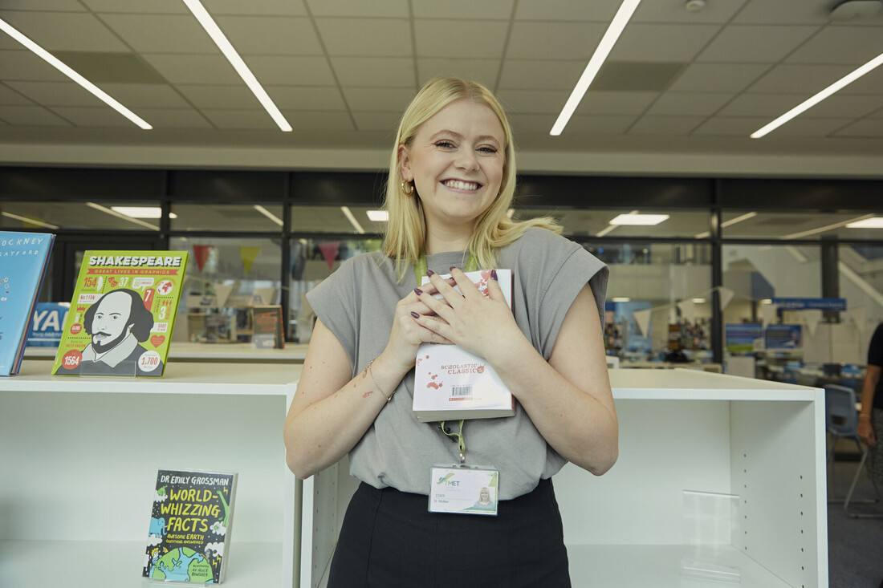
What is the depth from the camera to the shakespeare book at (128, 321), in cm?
125.9
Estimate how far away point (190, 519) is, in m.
1.315
